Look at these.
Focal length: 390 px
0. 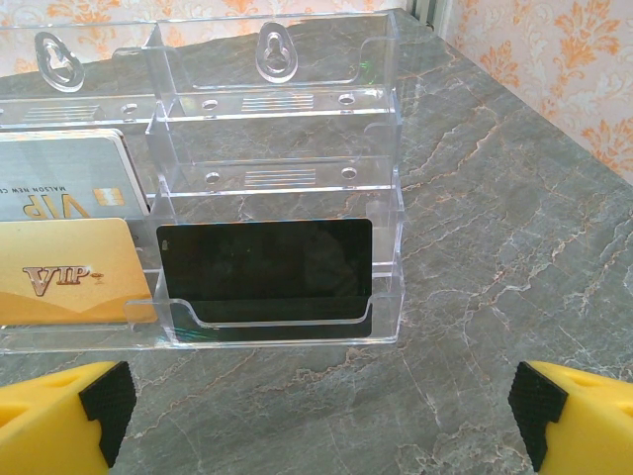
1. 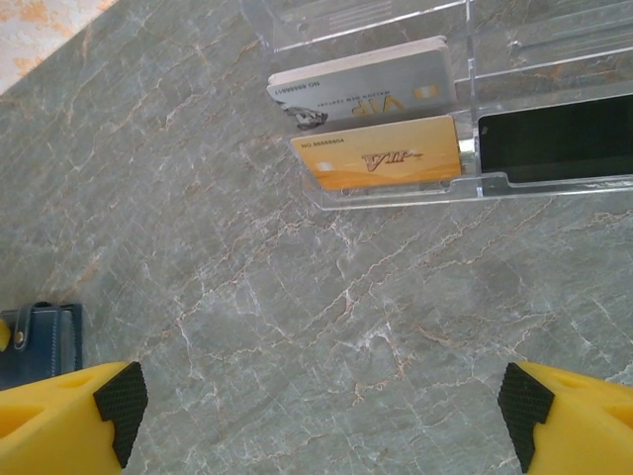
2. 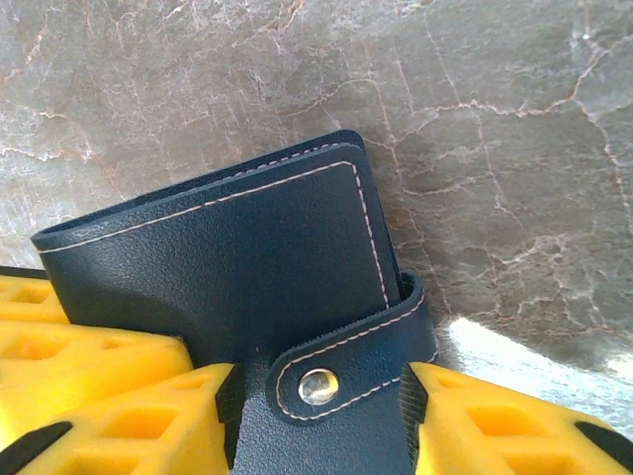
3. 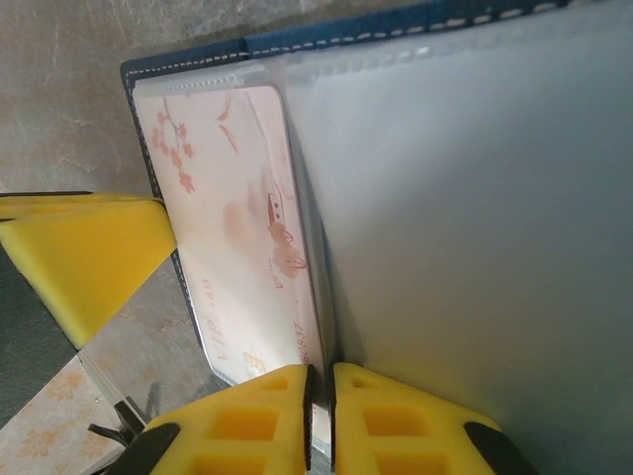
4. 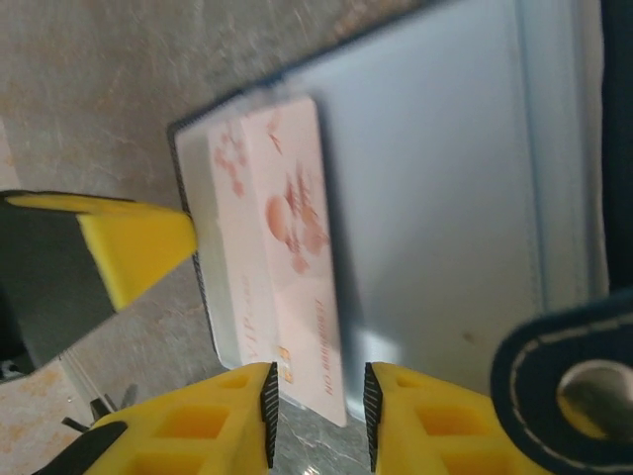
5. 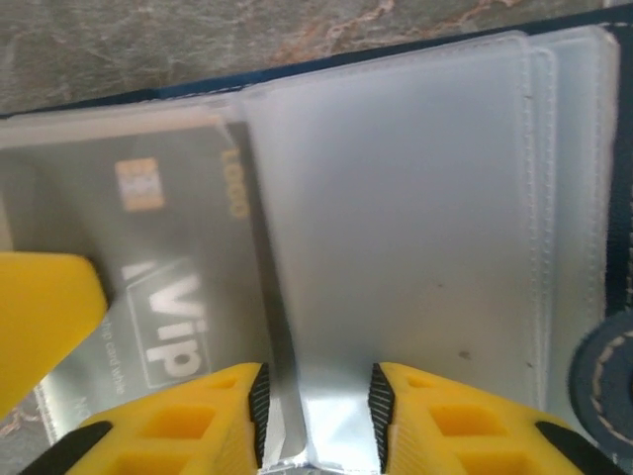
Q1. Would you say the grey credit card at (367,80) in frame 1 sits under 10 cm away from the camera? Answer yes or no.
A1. no

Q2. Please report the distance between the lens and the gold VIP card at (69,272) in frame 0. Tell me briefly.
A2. It's roughly 16.2 cm from the lens.

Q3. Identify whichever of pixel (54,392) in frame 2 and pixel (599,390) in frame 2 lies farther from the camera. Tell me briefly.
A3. Pixel (599,390) in frame 2 is further away.

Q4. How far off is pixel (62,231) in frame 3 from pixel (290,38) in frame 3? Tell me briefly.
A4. Looks like 7.1 cm.

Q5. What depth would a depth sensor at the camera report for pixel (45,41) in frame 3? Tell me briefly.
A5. It's roughly 15.7 cm from the lens.

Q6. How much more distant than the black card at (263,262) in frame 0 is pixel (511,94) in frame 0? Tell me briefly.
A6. 14.4 cm more distance.

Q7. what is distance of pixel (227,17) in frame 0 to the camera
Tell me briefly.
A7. I'd estimate 38.3 cm.

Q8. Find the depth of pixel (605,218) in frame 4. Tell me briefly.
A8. About 6.5 cm from the camera.

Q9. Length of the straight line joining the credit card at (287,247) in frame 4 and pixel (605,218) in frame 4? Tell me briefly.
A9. Around 7.7 cm.

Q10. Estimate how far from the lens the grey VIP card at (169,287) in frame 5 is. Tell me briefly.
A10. It's roughly 9.7 cm from the lens.

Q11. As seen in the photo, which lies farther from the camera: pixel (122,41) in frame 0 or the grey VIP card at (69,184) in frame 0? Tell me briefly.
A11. Pixel (122,41) in frame 0, it's more distant.

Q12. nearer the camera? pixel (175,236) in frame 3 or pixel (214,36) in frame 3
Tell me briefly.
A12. It's pixel (214,36) in frame 3.

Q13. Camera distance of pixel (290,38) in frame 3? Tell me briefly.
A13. 6.6 cm.

